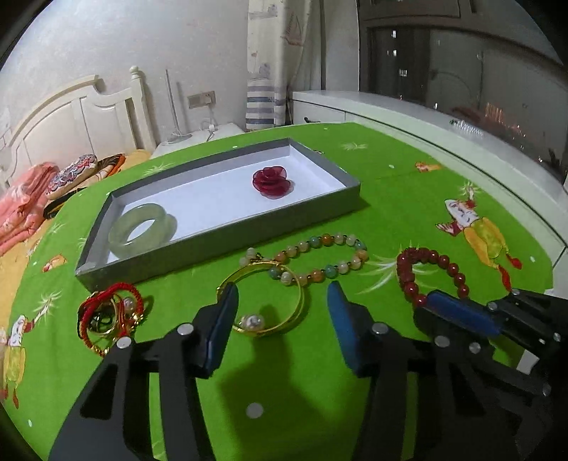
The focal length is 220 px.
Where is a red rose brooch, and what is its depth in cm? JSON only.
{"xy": [271, 181], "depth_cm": 23.9}
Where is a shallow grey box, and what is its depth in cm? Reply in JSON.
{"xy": [97, 272], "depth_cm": 13.8}
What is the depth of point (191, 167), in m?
0.288
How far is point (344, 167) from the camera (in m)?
0.307
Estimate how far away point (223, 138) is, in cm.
45.8
